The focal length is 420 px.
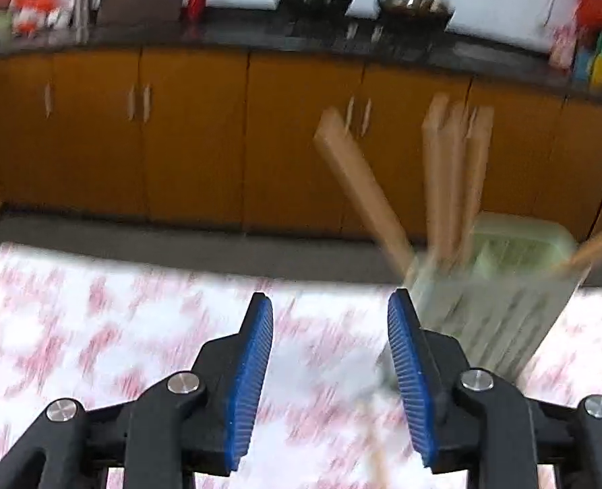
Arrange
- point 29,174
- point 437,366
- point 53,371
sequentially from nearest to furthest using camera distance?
point 437,366 → point 53,371 → point 29,174

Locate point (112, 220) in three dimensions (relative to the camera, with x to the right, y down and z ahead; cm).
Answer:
(-79.9, -8.5, 163.1)

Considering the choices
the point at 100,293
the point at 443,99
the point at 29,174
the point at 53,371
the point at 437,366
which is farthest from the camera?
the point at 29,174

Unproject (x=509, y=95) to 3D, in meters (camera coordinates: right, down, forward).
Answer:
(0.733, -0.516, 1.267)

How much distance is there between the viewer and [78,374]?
31.5 cm

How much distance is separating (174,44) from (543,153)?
1.399 metres

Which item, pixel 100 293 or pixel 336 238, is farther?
pixel 336 238

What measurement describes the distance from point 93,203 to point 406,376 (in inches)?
66.69

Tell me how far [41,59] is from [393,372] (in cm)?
154.8

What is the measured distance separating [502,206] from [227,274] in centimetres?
108.9

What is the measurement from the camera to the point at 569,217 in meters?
1.543

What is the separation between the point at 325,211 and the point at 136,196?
73.1cm

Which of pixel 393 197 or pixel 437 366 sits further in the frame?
pixel 393 197

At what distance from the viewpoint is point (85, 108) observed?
1.308 metres

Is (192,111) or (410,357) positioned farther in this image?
(192,111)

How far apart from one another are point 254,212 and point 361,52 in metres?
0.700

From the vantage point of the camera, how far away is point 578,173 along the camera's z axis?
4.659 feet

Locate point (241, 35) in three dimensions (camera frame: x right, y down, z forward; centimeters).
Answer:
(-22.0, -72.0, 130.8)

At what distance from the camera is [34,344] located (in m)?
0.330

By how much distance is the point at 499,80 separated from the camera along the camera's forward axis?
1.240 metres

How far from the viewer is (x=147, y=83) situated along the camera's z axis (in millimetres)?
1264

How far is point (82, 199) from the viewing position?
1.526 meters

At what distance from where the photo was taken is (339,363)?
364 millimetres
